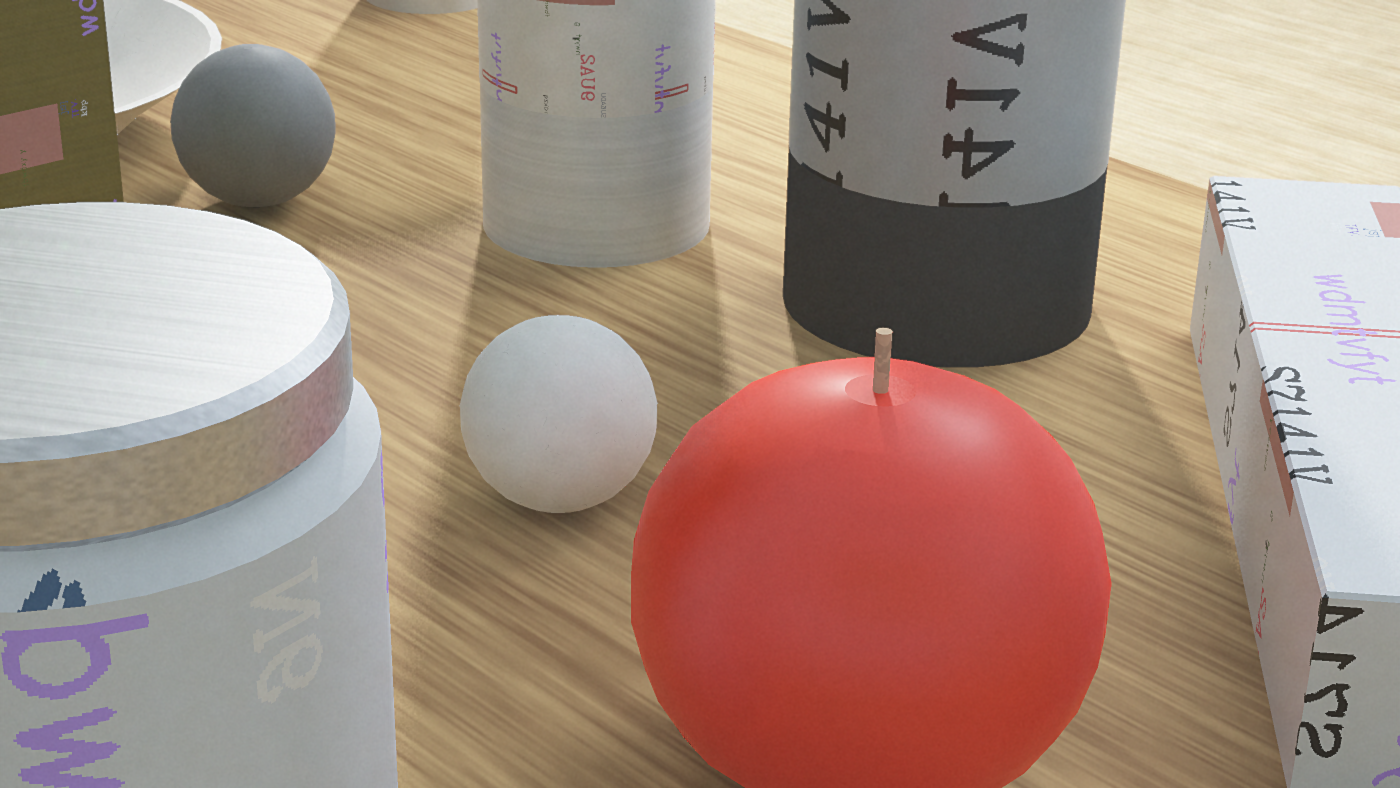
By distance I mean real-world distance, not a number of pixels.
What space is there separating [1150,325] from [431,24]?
11.86 inches

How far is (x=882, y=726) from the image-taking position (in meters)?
0.337

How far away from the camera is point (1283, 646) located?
1.297 feet

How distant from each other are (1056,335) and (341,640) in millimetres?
276

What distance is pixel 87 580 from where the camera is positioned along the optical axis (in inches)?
10.53

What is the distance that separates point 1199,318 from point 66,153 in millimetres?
260

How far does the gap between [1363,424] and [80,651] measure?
0.807ft

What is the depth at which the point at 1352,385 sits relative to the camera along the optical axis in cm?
43.1

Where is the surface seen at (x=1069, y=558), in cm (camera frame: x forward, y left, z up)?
(34.7, -5.6, -2.5)

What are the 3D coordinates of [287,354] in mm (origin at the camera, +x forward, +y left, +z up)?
(282, 51, 5)

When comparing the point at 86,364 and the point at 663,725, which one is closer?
the point at 86,364

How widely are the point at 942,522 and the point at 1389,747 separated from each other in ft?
0.313

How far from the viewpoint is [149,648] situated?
0.272m

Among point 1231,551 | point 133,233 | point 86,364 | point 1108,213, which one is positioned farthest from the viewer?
point 1108,213

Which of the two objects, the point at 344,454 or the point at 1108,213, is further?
the point at 1108,213

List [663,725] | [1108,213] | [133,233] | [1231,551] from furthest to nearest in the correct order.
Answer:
[1108,213] > [1231,551] > [663,725] > [133,233]

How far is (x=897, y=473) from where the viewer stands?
340 mm

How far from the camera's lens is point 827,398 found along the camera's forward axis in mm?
354

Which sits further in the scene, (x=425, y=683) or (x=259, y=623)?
(x=425, y=683)

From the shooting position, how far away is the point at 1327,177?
253.2 centimetres

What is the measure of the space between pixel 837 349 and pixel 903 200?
1.69 inches

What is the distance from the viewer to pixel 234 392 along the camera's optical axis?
27.3cm

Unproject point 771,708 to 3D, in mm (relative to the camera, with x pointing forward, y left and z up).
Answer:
(340, -11, -47)
